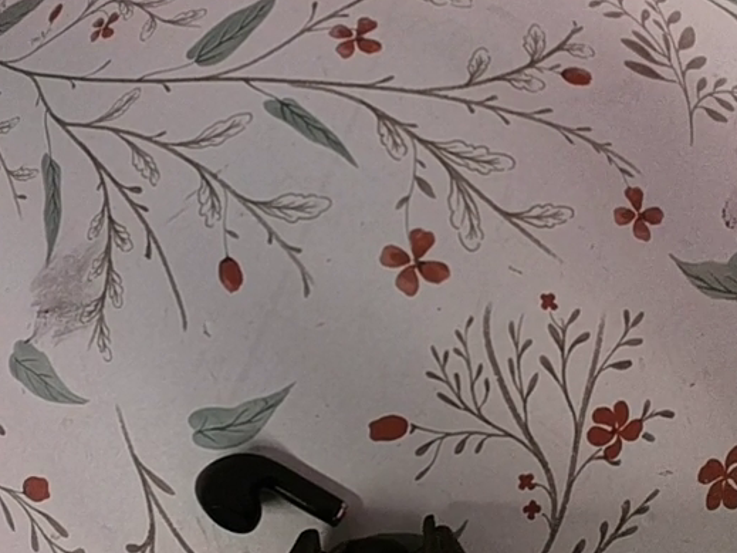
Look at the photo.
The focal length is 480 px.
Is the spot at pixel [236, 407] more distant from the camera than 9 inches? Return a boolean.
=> false
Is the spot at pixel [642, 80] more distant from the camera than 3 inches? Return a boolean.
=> true
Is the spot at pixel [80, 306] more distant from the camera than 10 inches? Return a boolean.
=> false
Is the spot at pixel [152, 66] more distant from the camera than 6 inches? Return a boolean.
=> false
